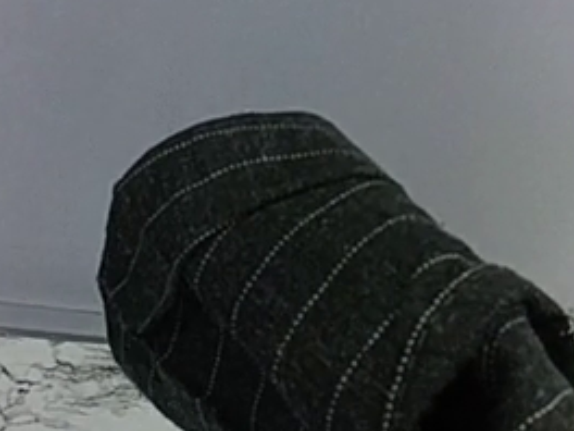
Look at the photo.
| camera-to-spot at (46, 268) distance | 0.509 metres |
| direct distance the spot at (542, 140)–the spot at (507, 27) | 0.091 metres |
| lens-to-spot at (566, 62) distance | 0.406 metres |
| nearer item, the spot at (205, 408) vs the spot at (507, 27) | the spot at (205, 408) |
